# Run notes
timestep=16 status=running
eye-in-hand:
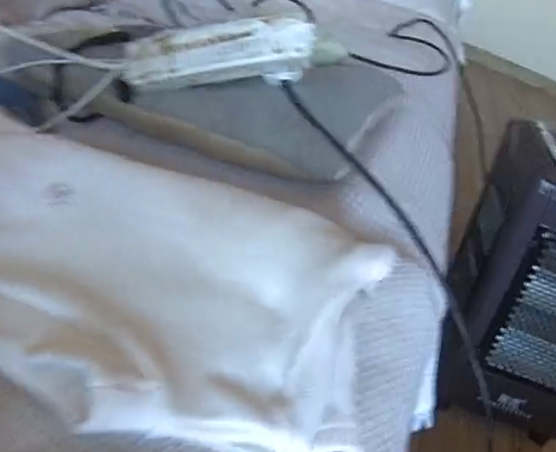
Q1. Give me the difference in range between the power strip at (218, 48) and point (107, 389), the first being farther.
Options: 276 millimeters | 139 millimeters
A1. 276 millimeters

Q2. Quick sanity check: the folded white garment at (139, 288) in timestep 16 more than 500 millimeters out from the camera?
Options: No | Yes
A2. No

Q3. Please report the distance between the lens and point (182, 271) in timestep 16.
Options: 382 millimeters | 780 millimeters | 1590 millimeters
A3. 382 millimeters

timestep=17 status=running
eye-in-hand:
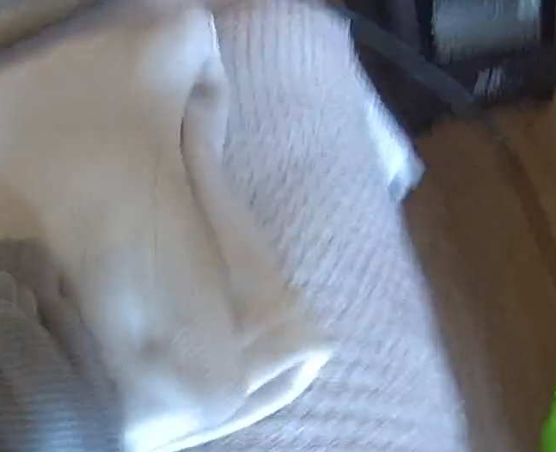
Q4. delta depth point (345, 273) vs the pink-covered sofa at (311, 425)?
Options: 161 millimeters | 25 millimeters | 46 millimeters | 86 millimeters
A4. 46 millimeters

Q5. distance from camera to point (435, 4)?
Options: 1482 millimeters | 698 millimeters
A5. 698 millimeters

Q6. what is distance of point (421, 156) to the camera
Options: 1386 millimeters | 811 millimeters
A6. 811 millimeters

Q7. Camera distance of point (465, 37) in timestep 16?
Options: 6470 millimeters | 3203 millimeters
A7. 3203 millimeters

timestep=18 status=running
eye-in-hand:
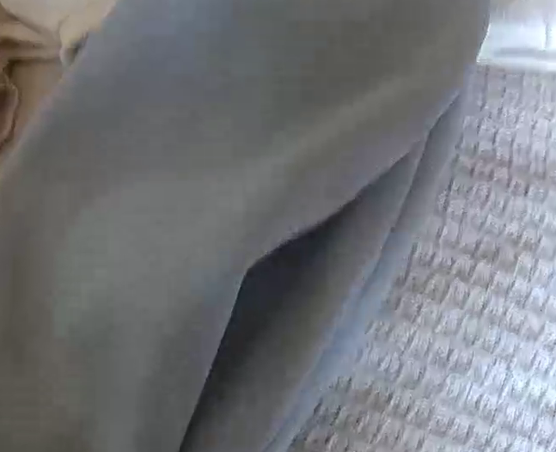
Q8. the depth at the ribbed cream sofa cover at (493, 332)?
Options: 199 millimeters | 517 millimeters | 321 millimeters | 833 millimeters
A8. 199 millimeters

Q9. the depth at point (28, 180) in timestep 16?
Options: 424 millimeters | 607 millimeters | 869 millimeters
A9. 424 millimeters

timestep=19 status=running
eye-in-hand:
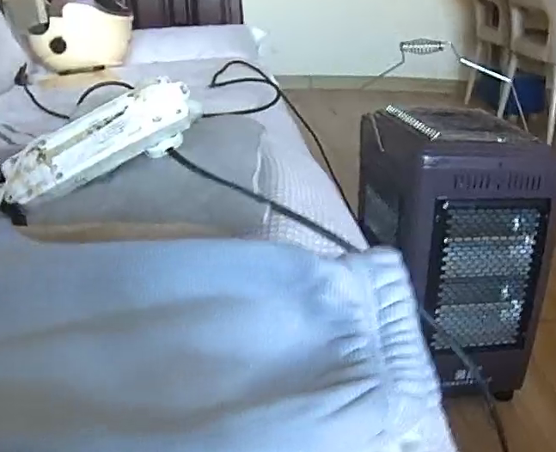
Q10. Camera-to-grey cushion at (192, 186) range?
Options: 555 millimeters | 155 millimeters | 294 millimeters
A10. 555 millimeters

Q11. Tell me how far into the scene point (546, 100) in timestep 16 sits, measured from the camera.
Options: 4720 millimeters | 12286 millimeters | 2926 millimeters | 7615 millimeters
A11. 2926 millimeters

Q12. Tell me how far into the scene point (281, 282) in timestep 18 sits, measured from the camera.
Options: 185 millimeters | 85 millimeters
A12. 185 millimeters

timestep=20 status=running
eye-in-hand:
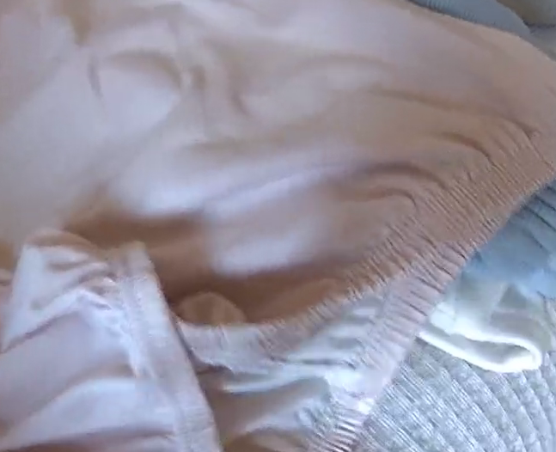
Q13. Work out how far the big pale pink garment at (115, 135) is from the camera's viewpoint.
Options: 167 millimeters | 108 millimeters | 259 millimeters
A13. 259 millimeters

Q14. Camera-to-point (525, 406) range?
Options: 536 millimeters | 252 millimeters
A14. 252 millimeters

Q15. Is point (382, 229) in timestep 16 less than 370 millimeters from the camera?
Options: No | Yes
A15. No

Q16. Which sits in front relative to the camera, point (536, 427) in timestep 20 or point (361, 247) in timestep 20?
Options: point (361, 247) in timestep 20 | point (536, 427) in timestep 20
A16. point (361, 247) in timestep 20

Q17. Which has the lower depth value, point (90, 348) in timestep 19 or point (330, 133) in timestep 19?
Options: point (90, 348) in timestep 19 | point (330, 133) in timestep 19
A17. point (90, 348) in timestep 19

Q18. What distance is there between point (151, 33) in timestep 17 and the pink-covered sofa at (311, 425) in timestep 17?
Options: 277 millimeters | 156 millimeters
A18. 156 millimeters

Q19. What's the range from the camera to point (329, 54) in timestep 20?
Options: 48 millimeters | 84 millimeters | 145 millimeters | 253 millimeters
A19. 253 millimeters

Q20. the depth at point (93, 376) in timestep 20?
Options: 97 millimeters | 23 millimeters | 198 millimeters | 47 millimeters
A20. 198 millimeters

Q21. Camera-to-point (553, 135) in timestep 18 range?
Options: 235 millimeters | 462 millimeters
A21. 235 millimeters

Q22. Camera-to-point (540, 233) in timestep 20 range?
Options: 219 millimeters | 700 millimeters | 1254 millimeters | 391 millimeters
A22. 219 millimeters

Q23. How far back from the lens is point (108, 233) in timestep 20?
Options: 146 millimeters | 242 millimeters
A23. 242 millimeters

